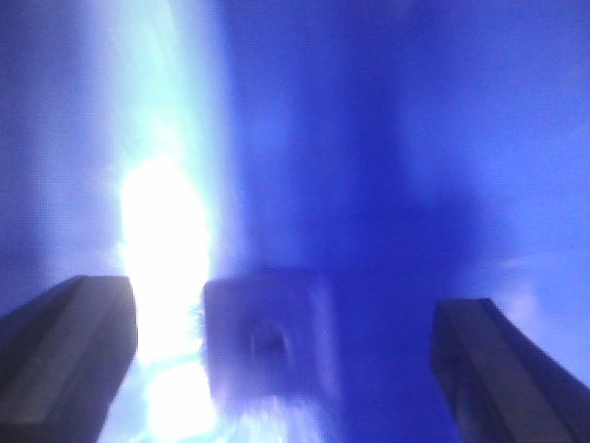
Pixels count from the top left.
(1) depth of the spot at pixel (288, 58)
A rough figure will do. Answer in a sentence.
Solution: The z-distance from the camera to the spot at pixel (288, 58) is 268 mm.
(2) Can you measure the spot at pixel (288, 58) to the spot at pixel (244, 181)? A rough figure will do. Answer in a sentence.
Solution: The direct distance between the spot at pixel (288, 58) and the spot at pixel (244, 181) works out to 72 mm.
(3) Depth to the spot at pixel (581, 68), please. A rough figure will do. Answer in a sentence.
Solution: The camera depth at the spot at pixel (581, 68) is 274 mm.
